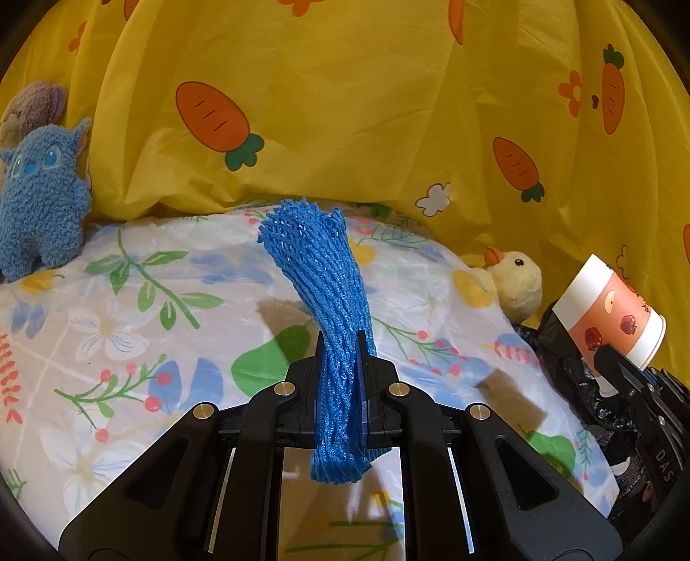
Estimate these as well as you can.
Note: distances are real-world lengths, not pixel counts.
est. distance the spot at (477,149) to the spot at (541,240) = 0.258 m
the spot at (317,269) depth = 0.135 m
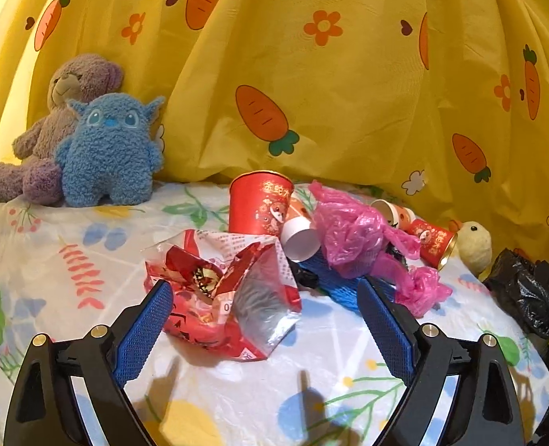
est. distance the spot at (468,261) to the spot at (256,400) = 0.562 m
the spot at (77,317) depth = 0.155 m
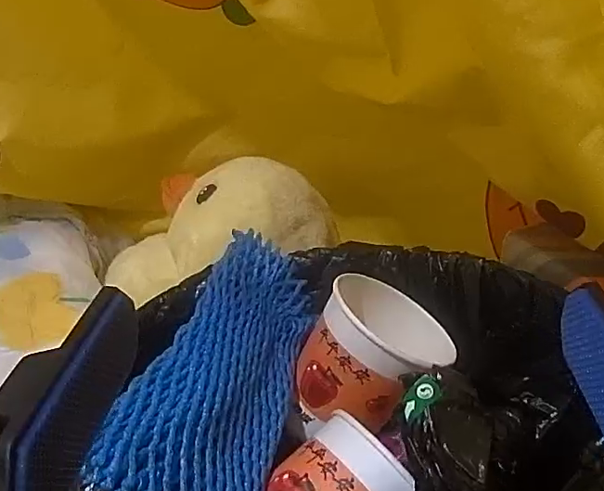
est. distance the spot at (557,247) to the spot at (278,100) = 0.286 m
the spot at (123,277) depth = 0.454 m
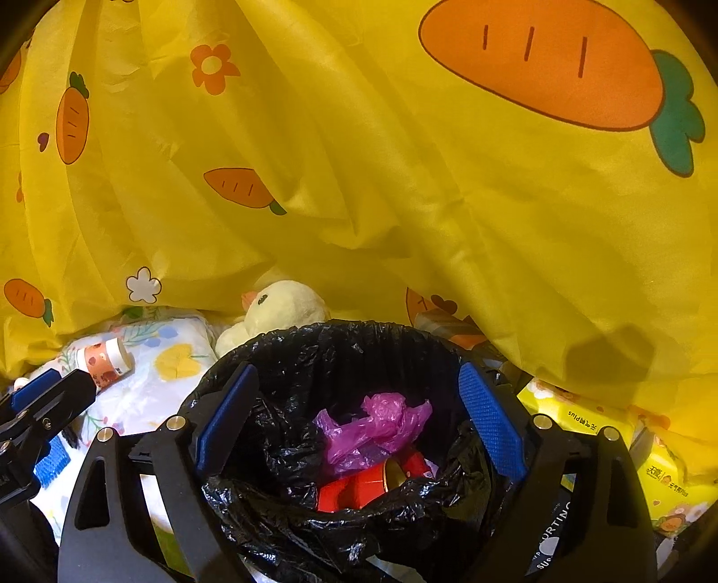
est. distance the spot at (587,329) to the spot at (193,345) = 0.465 m
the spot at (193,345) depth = 0.357 m
